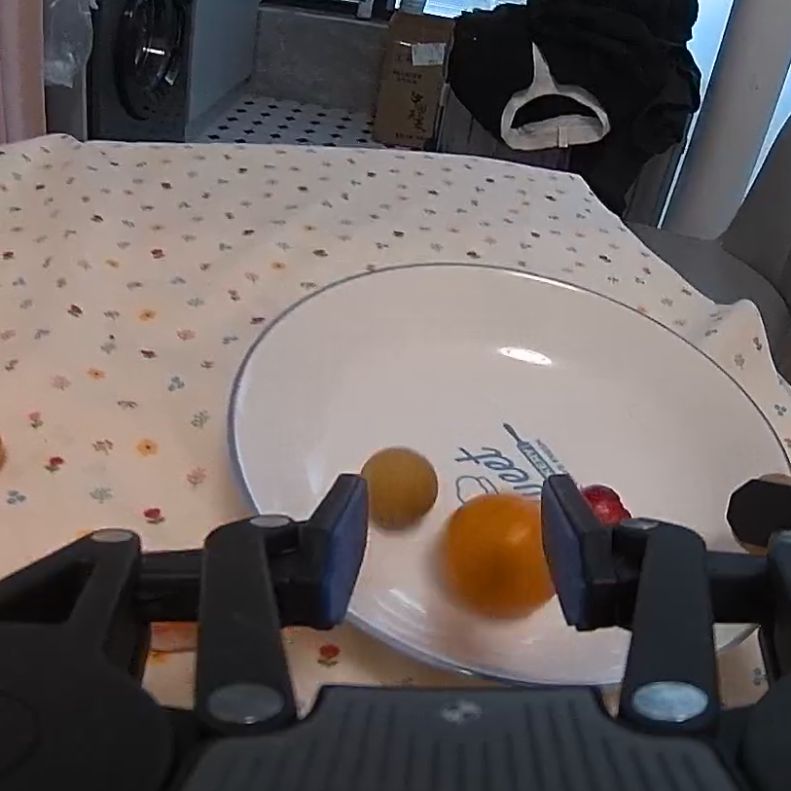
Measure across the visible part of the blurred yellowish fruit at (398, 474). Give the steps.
Physical size ≈ 2.7 cm
Opposite edges: (393, 446), (409, 525)
Size in the image = √((409 − 393)² + (525 − 446)²) = 81 px
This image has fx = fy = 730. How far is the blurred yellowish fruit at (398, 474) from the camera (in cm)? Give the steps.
Depth = focal length × physical size ÷ size in the image = 730 × 2.7 ÷ 81 = 24.3 cm
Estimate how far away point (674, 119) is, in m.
1.14
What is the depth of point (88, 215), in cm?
36.7
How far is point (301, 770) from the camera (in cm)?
5.0
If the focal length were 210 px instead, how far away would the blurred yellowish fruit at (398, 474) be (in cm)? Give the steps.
Depth = focal length × physical size ÷ size in the image = 210 × 2.7 ÷ 81 = 7.0 cm
